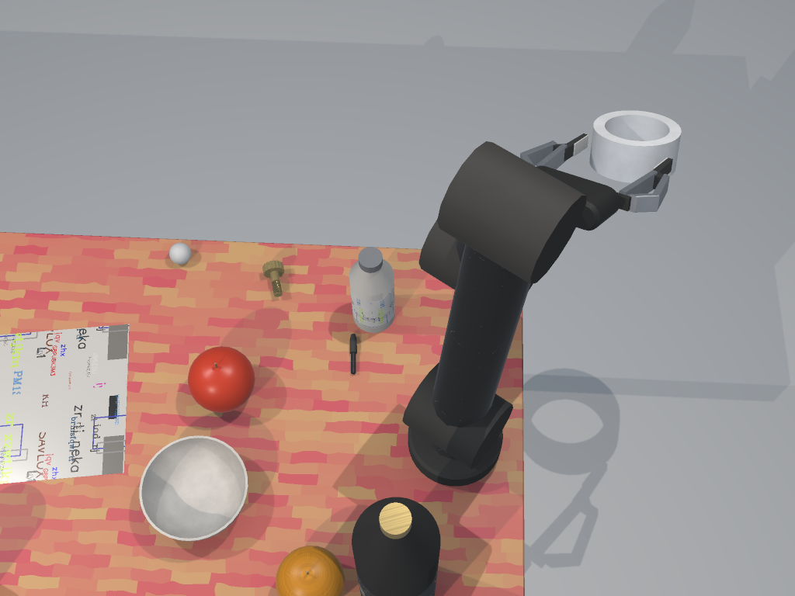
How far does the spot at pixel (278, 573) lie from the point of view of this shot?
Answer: 3.8 feet
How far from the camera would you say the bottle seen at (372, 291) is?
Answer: 4.2 feet
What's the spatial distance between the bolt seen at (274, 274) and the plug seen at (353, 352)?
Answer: 0.5 feet
